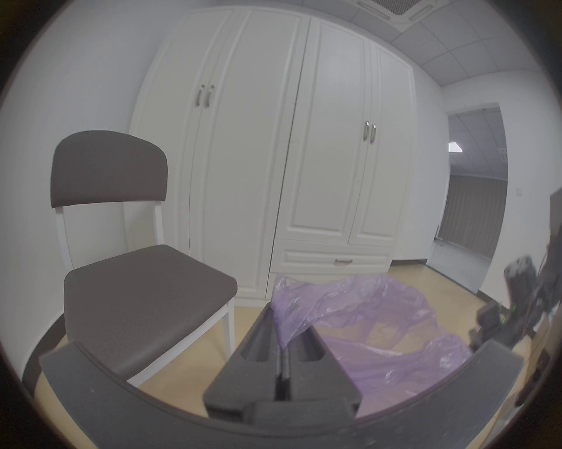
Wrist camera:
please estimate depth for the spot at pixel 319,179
approximately 66.2cm
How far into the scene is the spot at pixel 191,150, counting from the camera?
approximately 55.0cm
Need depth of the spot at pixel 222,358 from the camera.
approximately 47.0cm
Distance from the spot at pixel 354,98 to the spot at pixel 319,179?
approximately 47.8cm
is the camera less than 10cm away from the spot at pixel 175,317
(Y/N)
N
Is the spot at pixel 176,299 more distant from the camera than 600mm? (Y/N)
N
